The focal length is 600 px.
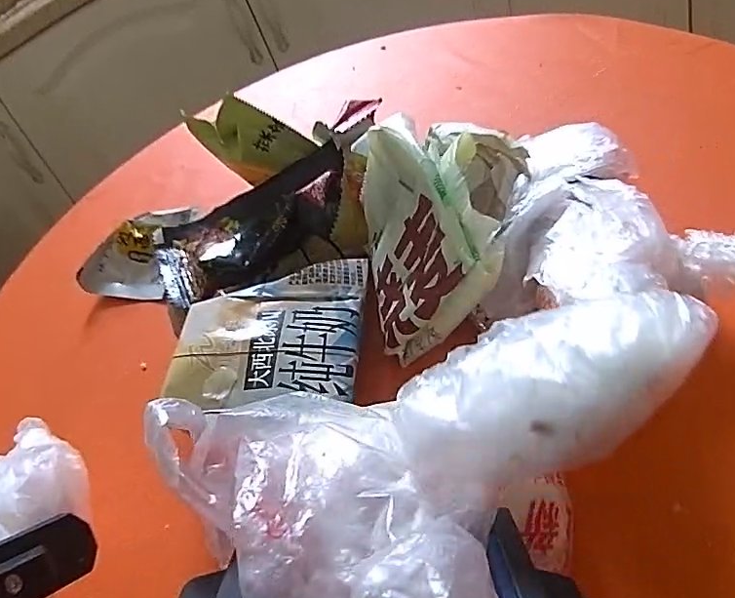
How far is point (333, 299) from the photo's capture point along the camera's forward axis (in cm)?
18.9

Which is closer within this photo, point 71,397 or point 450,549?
point 450,549

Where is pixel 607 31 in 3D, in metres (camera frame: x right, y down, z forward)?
(0.147, -0.171, 0.329)

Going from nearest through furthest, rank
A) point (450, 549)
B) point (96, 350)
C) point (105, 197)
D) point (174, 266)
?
point (450, 549), point (174, 266), point (96, 350), point (105, 197)

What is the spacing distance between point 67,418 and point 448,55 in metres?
0.297

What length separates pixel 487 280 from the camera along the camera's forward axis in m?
0.167

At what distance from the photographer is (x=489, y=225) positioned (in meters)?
0.170

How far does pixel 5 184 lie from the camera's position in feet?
3.002

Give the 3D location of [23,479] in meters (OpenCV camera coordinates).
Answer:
(-0.107, 0.053, 0.158)

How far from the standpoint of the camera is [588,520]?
0.487ft

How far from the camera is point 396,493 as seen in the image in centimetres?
10.0

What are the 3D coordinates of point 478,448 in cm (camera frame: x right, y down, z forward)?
(2.0, 2.6, 10.3)

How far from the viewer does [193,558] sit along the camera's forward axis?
6.91 inches

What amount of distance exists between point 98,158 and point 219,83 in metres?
0.243

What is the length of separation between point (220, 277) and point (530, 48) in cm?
23.7

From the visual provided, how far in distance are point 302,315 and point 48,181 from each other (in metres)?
0.952

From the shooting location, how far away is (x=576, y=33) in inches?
13.22

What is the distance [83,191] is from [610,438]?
1047 millimetres

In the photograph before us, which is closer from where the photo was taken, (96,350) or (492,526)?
(492,526)

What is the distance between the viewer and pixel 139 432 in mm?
219

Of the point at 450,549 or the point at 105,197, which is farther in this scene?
the point at 105,197

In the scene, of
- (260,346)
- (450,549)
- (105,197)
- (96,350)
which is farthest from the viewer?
(105,197)

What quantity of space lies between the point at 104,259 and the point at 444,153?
20.0 cm
